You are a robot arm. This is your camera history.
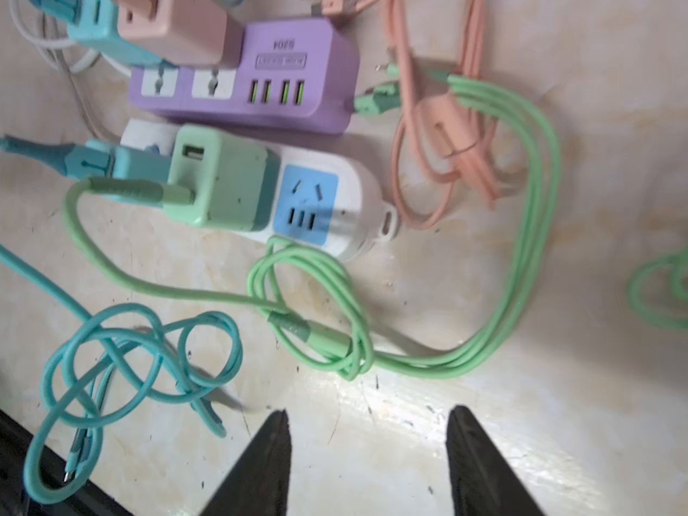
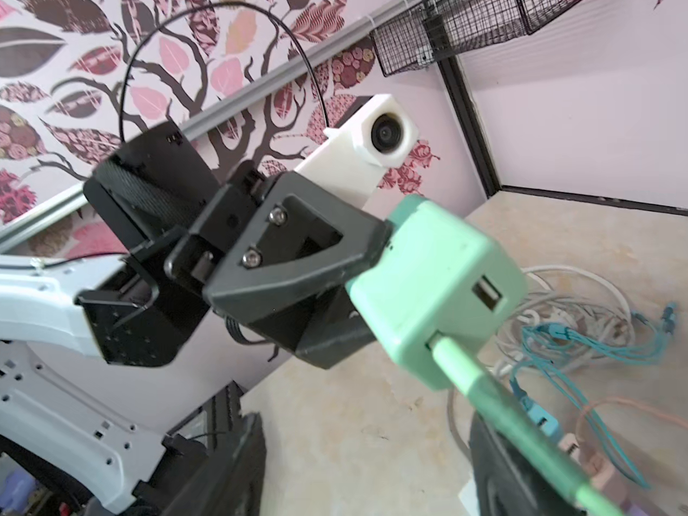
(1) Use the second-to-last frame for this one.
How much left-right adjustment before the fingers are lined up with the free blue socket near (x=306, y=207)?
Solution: 2.8 cm to the left
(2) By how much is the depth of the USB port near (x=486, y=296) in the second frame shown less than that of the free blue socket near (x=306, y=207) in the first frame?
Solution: 8.8 cm
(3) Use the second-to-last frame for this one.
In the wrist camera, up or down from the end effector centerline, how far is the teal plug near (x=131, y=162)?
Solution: 3.2 cm up
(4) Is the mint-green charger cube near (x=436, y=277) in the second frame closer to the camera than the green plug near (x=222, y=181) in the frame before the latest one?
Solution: Yes
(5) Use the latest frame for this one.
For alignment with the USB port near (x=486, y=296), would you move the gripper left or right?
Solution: Right
